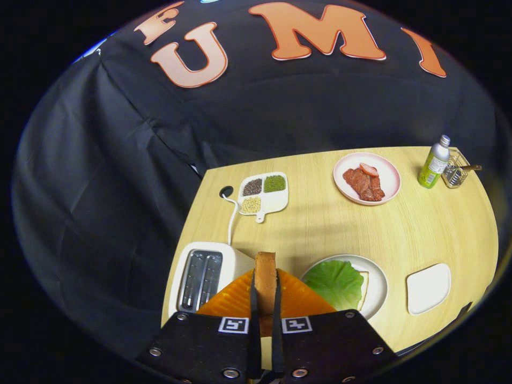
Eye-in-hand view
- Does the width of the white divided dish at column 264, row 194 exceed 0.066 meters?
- Yes.
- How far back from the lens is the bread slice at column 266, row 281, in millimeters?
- About 109 millimeters.
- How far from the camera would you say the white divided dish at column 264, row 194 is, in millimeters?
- About 536 millimeters.
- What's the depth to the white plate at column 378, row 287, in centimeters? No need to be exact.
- About 26 centimeters.
